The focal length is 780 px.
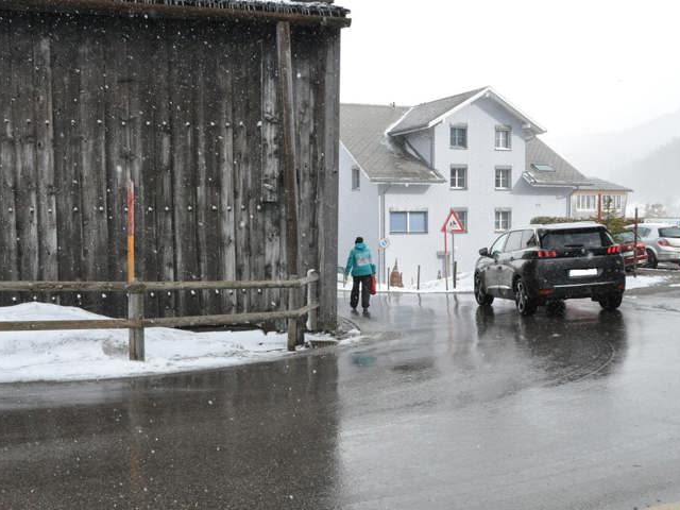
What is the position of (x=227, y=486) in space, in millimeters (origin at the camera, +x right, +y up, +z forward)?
(-660, -1362, 4621)

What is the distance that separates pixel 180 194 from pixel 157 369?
301cm

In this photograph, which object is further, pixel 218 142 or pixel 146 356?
pixel 218 142

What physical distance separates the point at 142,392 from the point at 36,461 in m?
2.35

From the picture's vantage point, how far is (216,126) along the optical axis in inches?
435

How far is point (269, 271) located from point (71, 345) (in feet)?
10.4

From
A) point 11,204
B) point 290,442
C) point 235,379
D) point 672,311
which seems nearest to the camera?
point 290,442

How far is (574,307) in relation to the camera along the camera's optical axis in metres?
15.6

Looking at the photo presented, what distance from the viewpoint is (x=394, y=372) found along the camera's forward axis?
859 cm

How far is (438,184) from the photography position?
41.9 meters

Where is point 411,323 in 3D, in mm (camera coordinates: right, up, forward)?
(1309, -1249, 14196)

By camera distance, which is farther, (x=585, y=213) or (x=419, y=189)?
(x=585, y=213)

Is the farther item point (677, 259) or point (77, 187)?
point (677, 259)

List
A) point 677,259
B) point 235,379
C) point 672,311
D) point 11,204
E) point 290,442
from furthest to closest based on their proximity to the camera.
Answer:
1. point 677,259
2. point 672,311
3. point 11,204
4. point 235,379
5. point 290,442

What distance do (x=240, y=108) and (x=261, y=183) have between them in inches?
43.1

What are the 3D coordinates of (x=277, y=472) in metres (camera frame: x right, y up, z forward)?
(-0.39, -1.35, 4.88)

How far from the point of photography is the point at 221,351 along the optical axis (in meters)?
9.99

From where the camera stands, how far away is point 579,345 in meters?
10.1

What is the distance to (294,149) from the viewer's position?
11335mm

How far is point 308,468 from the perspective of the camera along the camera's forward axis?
4.96m

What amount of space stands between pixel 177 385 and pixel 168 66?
16.2 ft

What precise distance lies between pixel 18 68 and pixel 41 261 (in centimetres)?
253

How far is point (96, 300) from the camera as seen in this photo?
1069cm
